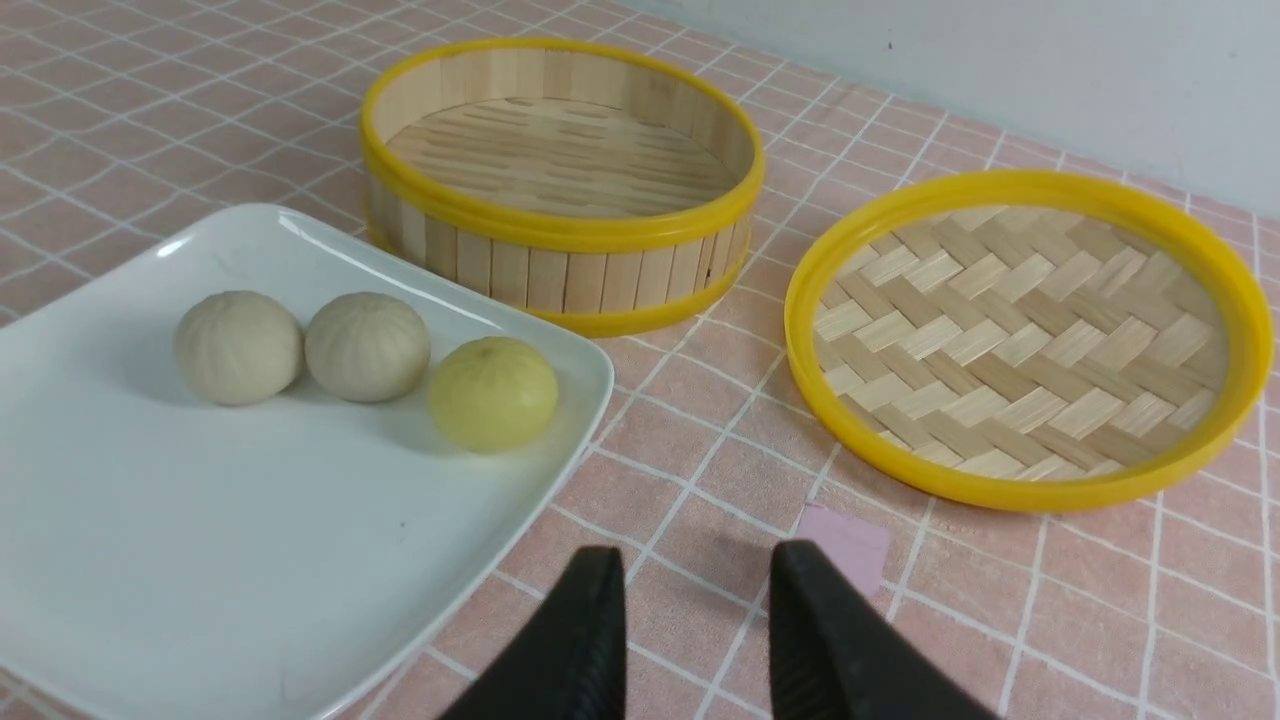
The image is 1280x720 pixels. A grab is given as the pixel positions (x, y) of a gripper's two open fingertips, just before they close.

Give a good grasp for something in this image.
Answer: [[282, 431], [311, 311]]

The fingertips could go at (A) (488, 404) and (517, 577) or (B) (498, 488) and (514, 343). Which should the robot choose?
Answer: B

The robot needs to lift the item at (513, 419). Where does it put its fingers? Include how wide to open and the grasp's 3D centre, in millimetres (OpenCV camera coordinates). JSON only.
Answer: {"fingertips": [[405, 413], [582, 407]], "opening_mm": 75, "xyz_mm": [-71, 15, 394]}

